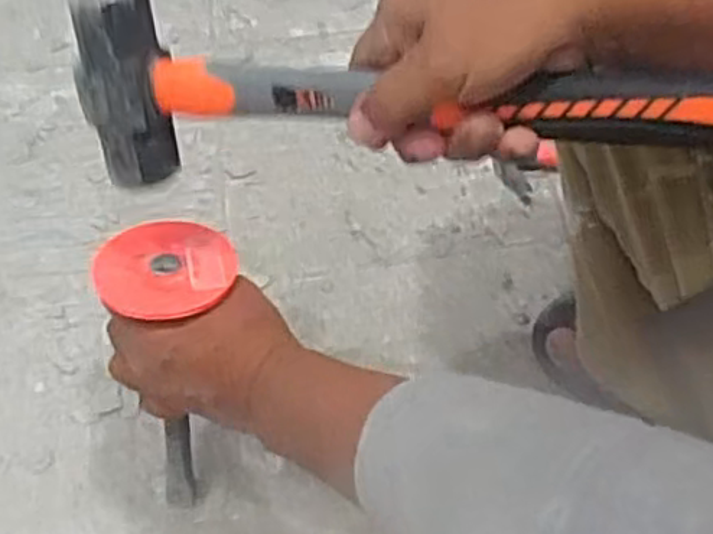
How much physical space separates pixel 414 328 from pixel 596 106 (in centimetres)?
38.2

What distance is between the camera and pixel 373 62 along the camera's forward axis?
0.411 metres

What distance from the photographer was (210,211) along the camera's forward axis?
0.805m

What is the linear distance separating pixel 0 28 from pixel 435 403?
2.526 feet

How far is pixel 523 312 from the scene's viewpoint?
0.737 m

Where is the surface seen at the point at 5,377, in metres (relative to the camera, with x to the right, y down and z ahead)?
(-0.277, 0.085, 0.724)

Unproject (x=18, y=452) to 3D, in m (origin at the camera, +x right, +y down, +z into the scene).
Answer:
(-0.251, 0.136, 0.687)

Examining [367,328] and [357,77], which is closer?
[357,77]

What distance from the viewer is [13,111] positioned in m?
0.882

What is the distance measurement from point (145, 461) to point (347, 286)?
0.212m

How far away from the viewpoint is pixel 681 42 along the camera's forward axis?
0.367 m

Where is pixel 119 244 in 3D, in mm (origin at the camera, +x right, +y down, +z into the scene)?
(-136, -14, 519)

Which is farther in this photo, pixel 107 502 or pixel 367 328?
pixel 367 328

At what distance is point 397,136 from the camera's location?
408 mm

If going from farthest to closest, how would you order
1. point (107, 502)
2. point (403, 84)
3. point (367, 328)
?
point (367, 328) → point (107, 502) → point (403, 84)

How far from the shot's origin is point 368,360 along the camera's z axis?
0.724 metres

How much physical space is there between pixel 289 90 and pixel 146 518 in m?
0.369

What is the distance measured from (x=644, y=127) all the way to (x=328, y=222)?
1.443 feet

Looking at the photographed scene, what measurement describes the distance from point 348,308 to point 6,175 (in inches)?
13.83

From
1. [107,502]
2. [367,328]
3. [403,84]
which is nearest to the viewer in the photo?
[403,84]

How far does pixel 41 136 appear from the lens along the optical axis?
2.831ft

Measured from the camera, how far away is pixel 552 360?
694mm
